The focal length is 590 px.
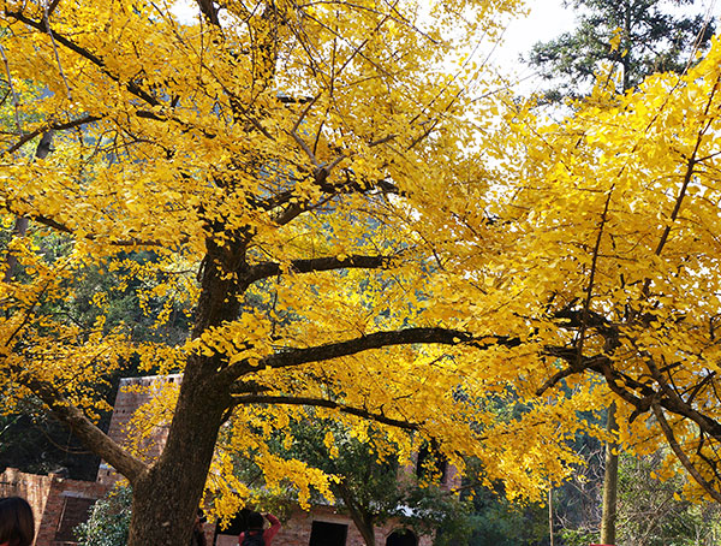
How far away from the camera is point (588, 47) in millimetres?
12680

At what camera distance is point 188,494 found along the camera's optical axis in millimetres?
6199

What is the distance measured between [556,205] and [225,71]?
2936 millimetres

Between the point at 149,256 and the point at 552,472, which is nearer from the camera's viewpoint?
the point at 552,472

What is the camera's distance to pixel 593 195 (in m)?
3.29

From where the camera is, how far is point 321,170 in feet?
12.9

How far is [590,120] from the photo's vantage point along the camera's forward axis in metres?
3.89

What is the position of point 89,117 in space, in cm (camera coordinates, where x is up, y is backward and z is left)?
(172, -657, 300)

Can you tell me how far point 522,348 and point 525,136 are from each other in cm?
144

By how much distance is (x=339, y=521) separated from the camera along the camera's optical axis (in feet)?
58.2

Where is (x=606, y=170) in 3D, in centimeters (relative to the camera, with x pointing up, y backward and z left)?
(57, -327, -135)

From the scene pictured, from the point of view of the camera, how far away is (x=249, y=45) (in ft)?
19.8

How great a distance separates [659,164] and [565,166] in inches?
27.7

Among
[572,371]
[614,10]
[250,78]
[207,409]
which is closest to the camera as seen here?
[572,371]

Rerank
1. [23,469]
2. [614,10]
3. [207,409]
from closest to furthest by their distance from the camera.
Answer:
1. [207,409]
2. [614,10]
3. [23,469]

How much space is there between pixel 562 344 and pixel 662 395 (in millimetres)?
671

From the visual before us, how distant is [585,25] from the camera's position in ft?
42.1

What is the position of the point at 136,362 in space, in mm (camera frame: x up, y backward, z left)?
(-3667, -24297, 9179)

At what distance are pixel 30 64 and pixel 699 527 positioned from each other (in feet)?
58.0

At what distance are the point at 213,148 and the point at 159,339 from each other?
2166 cm

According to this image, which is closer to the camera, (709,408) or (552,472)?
(709,408)

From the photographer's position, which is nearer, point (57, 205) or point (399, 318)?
point (57, 205)

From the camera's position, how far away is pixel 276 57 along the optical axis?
6.60m
